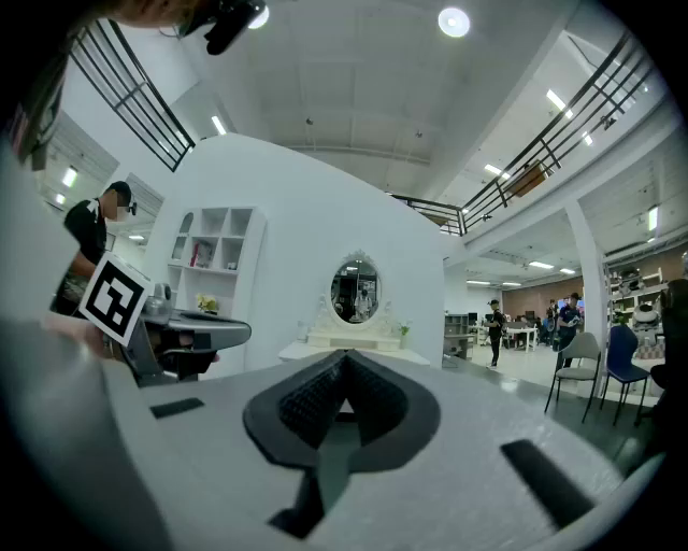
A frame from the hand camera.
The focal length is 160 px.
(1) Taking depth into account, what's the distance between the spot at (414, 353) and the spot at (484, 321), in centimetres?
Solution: 574.7 centimetres.
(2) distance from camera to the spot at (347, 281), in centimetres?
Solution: 147.4 centimetres.
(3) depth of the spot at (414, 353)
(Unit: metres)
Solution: 1.124 metres.
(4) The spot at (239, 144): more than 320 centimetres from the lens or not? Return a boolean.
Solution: False
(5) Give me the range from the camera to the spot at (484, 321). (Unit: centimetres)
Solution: 459.8 centimetres.
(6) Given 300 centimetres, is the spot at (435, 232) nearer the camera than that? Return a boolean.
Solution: True
